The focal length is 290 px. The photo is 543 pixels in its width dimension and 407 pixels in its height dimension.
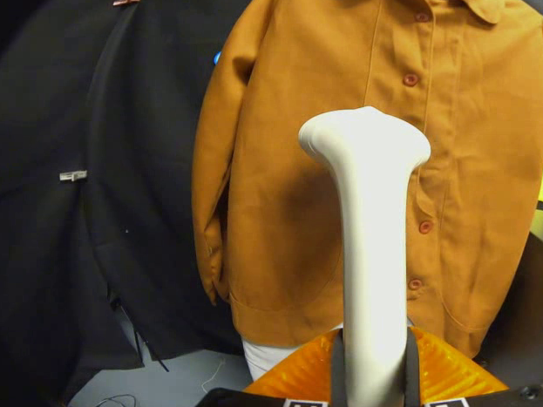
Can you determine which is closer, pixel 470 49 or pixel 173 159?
pixel 470 49

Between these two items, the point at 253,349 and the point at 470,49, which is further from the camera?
the point at 253,349

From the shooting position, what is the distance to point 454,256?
259mm

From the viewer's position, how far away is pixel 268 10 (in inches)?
11.01

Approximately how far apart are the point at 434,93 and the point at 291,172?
0.176m

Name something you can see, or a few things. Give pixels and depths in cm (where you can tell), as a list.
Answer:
- jacket [302,145]
- steamer [371,234]: 11.8 cm

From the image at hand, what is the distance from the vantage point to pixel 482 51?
0.689 ft

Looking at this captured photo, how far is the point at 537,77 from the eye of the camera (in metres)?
0.191

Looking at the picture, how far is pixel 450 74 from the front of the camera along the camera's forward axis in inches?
8.97

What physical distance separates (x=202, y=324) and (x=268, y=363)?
75.5 cm

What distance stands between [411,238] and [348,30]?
0.271 metres

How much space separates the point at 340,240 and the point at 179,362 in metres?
1.534

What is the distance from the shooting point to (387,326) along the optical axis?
0.103 metres

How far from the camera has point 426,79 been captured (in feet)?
0.773

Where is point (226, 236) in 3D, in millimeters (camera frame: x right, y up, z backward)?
(-59, -46, -359)

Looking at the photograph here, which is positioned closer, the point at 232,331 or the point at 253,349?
the point at 253,349

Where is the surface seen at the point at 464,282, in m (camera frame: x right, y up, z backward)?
(0.211, -0.107, -0.258)

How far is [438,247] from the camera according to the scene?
0.864 feet
